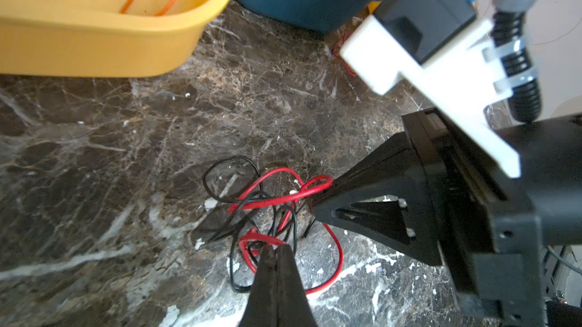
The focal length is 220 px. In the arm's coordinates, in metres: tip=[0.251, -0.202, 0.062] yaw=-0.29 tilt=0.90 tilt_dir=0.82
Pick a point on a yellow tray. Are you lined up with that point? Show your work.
Yellow tray: at (48, 26)
Where the gripper would land if lowered straight down: (231, 243)
Gap right in the picture ≈ -0.086 m
Gap up in the picture ≈ 0.074 m
Picture right, in the arm's axes = (cos(yaw), sin(yaw)) = (cos(-0.29), sin(-0.29)) = (0.958, -0.286)
Picture up, in the arm's axes = (-sin(yaw), cos(yaw)) = (0.286, 0.958)
Move = gap right * picture right + gap up * picture up = -0.086 * (0.958, -0.286) + 0.074 * (0.286, 0.958) = (-0.061, 0.095) m
New position = tip + move = (0.251, -0.202) + (-0.061, 0.095) = (0.190, -0.107) m
Length of the move = sqrt((-0.061)^2 + 0.095^2) = 0.113 m
Lined up (within 0.02 m)? 0.113 >= 0.02, so no
